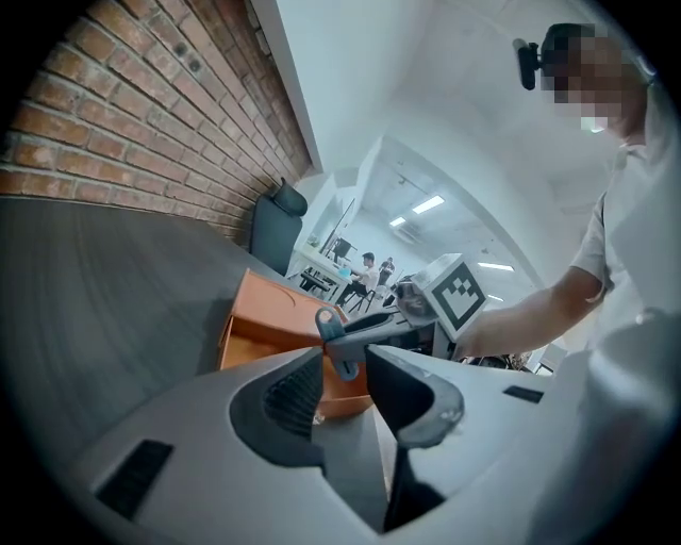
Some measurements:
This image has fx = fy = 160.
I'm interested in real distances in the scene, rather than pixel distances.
Let me check the distance from the spot at pixel 197,279 to the spot at pixel 264,330. No need to be exact. Write numbers in words.
=> twenty-one centimetres
Which one is more distant from the lens: the spot at pixel 264,330 or the spot at pixel 484,193?
=> the spot at pixel 484,193
What's the distance from my viewpoint to the spot at pixel 275,312? No need to be exact. Write numbers in words.
=> twenty-four centimetres
